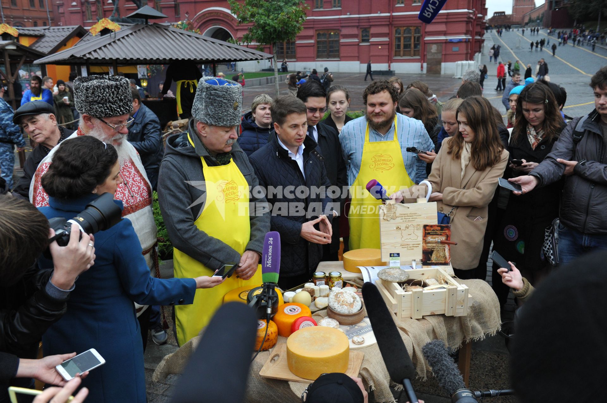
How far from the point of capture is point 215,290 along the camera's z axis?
2.79 metres

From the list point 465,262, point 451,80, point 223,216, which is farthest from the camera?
point 451,80

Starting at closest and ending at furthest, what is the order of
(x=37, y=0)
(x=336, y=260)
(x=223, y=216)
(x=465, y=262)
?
(x=223, y=216)
(x=465, y=262)
(x=336, y=260)
(x=37, y=0)

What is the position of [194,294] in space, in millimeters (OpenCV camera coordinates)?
(-586, 500, 2279)

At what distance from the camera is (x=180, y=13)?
40.1 m

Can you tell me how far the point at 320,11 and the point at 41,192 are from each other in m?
39.5

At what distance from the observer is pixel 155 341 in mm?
3943

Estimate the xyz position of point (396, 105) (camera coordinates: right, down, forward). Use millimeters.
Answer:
(863, -894, 3939)

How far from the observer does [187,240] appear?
2674 millimetres

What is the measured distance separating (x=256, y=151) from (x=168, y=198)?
3.15 ft

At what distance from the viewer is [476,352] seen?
3.74 m

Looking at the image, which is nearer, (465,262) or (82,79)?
(82,79)

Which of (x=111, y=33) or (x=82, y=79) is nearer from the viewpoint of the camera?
(x=82, y=79)

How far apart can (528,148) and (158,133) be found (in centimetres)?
404

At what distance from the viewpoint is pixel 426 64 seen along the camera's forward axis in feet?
119

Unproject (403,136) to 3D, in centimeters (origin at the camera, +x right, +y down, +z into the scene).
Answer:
(92, -60, 393)

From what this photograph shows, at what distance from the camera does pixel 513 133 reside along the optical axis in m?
3.84

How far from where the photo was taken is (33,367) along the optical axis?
5.33ft

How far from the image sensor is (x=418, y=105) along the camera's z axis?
5266mm

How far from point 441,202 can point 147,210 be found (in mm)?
2378

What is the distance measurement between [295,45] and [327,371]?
1622 inches

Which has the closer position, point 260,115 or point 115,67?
point 260,115

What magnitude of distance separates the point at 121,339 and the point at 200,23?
4151cm
